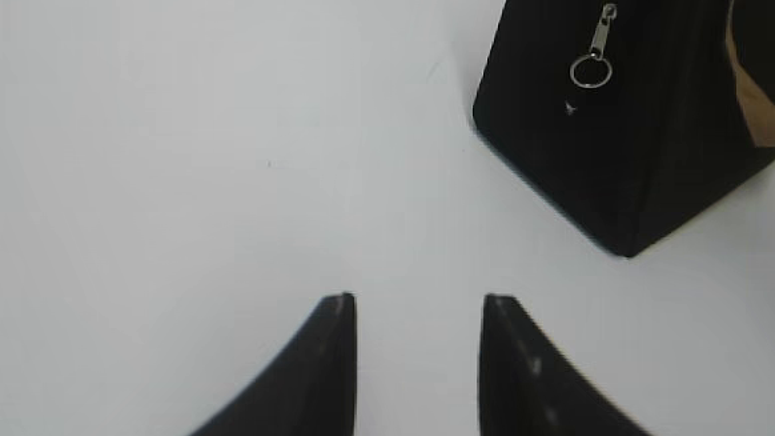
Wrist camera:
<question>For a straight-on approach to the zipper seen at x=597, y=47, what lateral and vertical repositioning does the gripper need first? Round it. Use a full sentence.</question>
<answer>The alignment correction needed for the zipper seen at x=597, y=47 in the gripper frame is 11 cm to the right and 0 cm up.</answer>
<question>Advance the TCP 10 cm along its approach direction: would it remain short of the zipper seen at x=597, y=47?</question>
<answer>Yes.</answer>
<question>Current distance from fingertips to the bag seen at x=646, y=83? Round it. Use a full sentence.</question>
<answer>The gap from the gripper tips to the bag seen at x=646, y=83 is around 29 cm.</answer>
